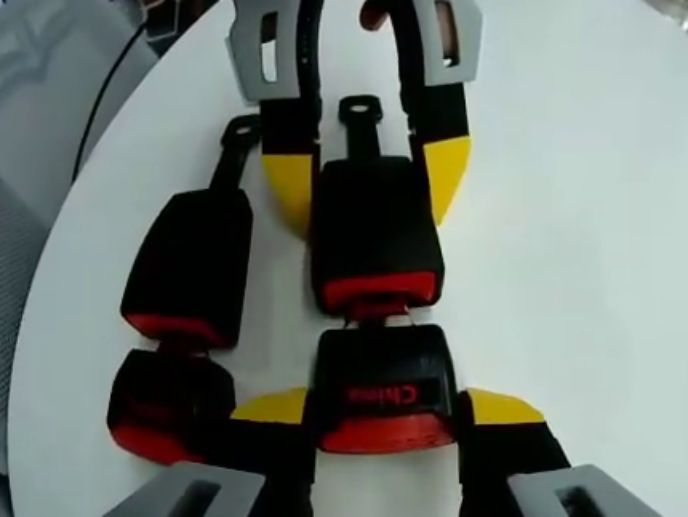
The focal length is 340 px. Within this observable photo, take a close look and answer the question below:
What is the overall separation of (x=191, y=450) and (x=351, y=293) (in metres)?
0.087

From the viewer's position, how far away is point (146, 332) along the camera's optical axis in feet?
0.426

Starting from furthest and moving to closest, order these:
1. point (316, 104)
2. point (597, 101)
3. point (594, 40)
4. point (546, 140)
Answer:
point (594, 40), point (597, 101), point (546, 140), point (316, 104)

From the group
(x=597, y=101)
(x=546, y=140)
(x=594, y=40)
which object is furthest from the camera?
(x=594, y=40)

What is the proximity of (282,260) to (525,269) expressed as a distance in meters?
0.122

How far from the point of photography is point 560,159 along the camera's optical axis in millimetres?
187

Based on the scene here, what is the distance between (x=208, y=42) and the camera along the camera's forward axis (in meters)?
0.314

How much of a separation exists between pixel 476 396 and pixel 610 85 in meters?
0.346

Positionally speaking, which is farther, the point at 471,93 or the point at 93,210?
the point at 471,93

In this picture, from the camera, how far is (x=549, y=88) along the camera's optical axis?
228mm

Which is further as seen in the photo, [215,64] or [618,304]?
[215,64]

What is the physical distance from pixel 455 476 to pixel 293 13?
7.39 inches

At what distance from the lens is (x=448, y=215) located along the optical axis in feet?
0.564

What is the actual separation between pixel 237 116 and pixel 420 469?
9.74 inches

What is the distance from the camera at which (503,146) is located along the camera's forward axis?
195 millimetres

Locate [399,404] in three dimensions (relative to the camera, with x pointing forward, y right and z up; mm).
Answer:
(101, 17, -47)

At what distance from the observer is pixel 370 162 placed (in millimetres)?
159

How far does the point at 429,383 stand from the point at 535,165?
158 mm

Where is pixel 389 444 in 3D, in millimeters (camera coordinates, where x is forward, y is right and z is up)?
(100, 14, -62)

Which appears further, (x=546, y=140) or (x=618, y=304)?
(x=546, y=140)

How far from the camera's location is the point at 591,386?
12.0 cm

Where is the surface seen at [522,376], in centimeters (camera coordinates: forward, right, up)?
(12.9, 7.7, -5.4)

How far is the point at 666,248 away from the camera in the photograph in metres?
0.146
